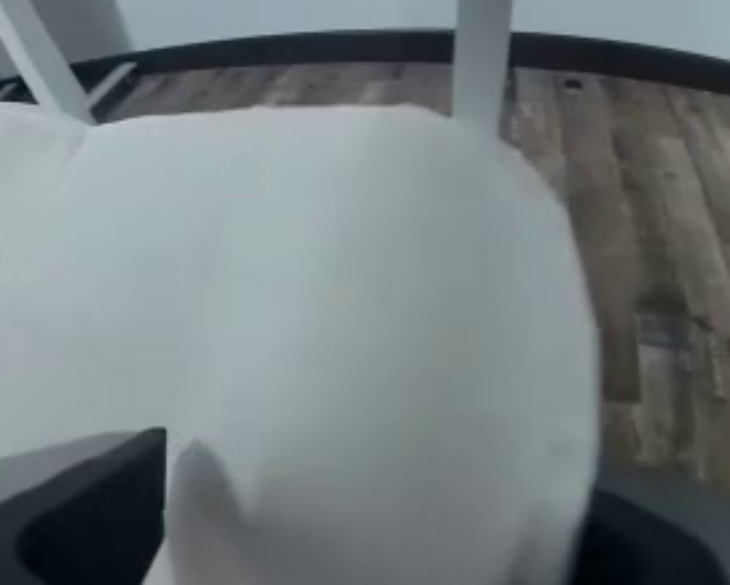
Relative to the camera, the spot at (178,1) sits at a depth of 104.8 cm.
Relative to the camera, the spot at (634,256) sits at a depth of 69.2 cm.
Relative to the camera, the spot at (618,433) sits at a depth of 56.2 cm.
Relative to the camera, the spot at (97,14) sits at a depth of 111.5 cm.
